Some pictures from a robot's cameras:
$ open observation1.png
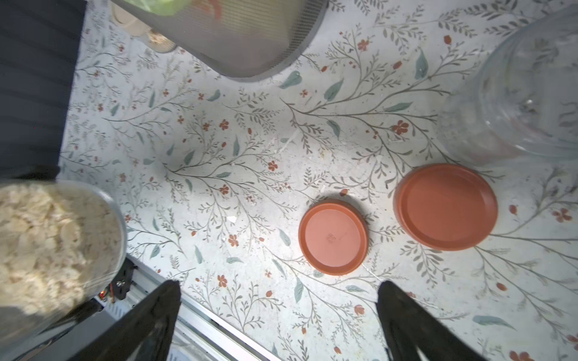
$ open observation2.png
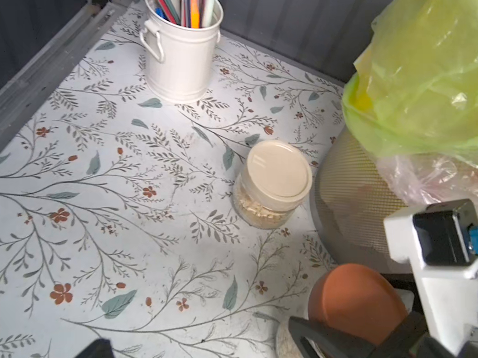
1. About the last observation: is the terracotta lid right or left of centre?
Right
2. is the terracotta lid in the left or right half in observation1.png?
Right
